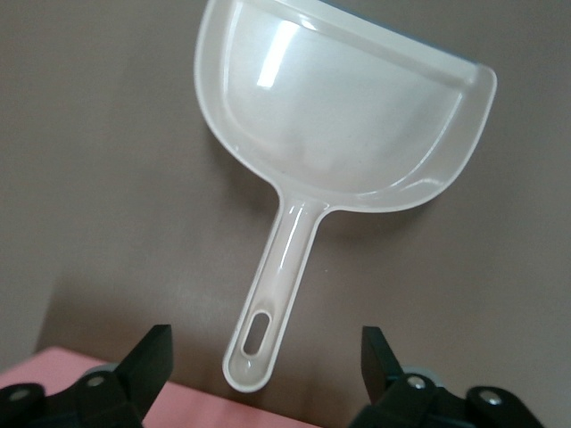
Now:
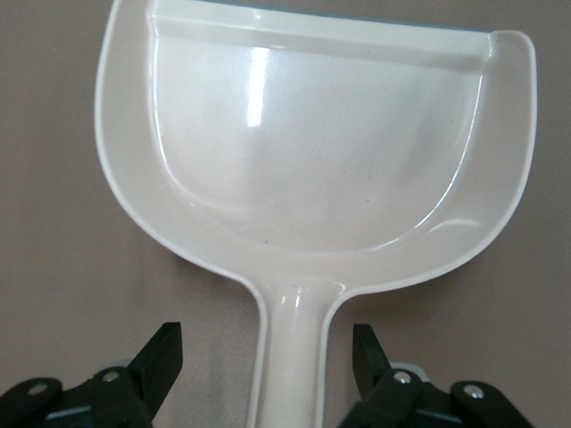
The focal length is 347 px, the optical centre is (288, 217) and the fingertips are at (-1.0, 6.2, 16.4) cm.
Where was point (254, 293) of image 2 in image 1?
[277, 197]
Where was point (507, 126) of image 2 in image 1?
[464, 133]
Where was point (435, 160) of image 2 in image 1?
[413, 146]
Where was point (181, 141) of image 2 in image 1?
[240, 85]
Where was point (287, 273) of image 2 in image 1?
[297, 192]
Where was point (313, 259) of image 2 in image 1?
[314, 193]
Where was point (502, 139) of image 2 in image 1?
[459, 142]
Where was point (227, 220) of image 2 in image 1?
[259, 150]
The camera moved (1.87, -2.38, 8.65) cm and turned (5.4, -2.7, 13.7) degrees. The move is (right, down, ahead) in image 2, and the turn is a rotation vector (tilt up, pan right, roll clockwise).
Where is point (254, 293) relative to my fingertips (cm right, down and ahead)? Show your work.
Match in image 1: (277, 197)
Lens distortion: small
Without the rotation = (277, 197) rotated by (-5.4, 2.7, -13.7) degrees = (293, 231)
Shift in y = 231 - 293 = -62 px
Pixels from centre = 231 - 217 = 14 px
Depth = (focal length * move down - pixels from centre * move ahead) / shift = (347 * (-2.38) - 14 * 8.65) / (-62) = (-825.86 - 121.1) / (-62) = -946.96 / (-62) = 15.3 cm
Right of the camera = (x - centre x) * depth / focal length = (254 - 288) * 15.3 / 347 = -1.5 cm
Down from the camera = (y - centre y) * depth / focal length = (293 - 217) * 15.3 / 347 = 3.4 cm
From the fingertips = (right, down, depth) - fingertips = (-1.5, 3.4, 15.3) - (-1.0, 6.2, 16.4) = (-0.5, -2.8, -1.1) cm
Between the fingers? no
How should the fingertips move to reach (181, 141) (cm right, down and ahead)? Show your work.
Match in image 1: (240, 85)
Lens distortion: small
Without the rotation = (240, 85) rotated by (-5.4, 2.7, -13.7) degrees = (233, 134)
Shift in x = 233 - 181 = 52 px
Pixels from centre = 233 - 288 = -55 px
Depth = (focal length * move right - pixels from centre * move ahead) / shift = (347 * 1.87 - (-55) * 8.65) / 52 = (648.89 - (-475.75)) / 52 = 1124.64 / 52 = 21.6 cm
Right of the camera = (x - centre x) * depth / focal length = (181 - 288) * 21.6 / 347 = -6.7 cm
Down from the camera = (y - centre y) * depth / focal length = (141 - 217) * 21.6 / 347 = -4.7 cm
From the fingertips = (right, down, depth) - fingertips = (-6.7, -4.7, 21.6) - (-1.0, 6.2, 16.4) = (-5.7, -10.9, 5.2) cm
Between the fingers? no
